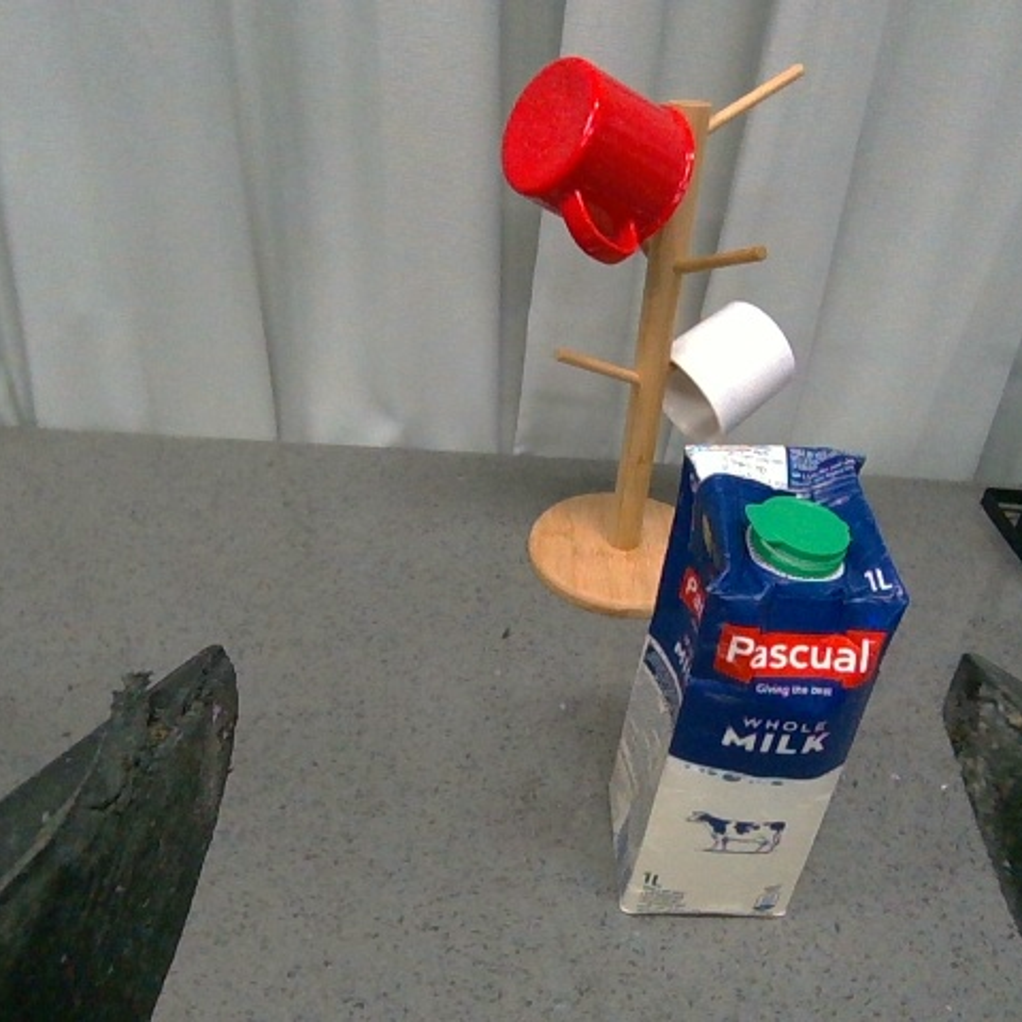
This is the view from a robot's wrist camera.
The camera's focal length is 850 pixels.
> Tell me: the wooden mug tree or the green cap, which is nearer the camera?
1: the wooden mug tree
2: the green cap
2
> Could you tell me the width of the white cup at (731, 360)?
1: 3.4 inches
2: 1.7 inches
1
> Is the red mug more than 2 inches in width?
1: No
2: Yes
2
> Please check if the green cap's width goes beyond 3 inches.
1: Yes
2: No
2
